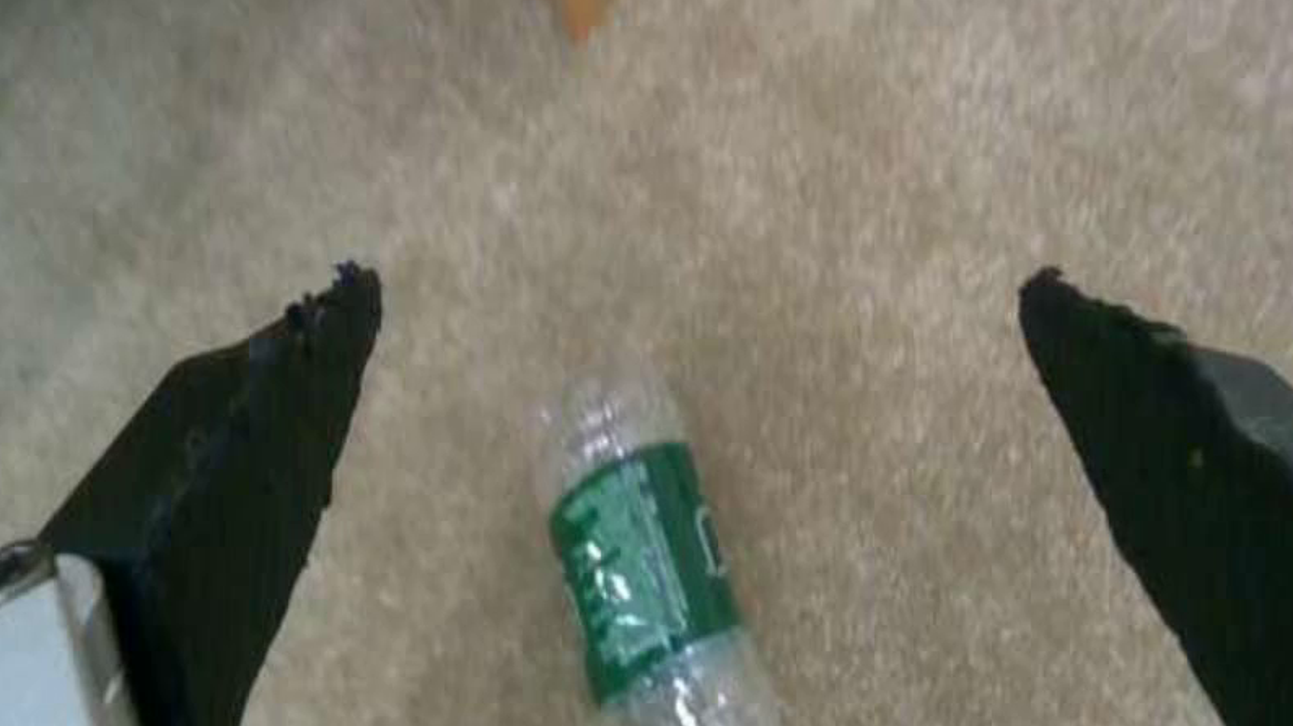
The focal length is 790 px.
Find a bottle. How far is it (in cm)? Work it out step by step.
Position in the image: (679, 687)
Opposite edges: (580, 621), (729, 584)
Size in the image = √((729 - 580)² + (621 - 584)²) = 154 px
Actual size ≈ 5.2 cm
Depth = focal length · actual size / size in the image = 790 · 5.2 / 154 = 26.7 cm
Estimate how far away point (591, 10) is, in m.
0.408
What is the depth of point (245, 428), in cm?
8.8
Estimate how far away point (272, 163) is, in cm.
40.2
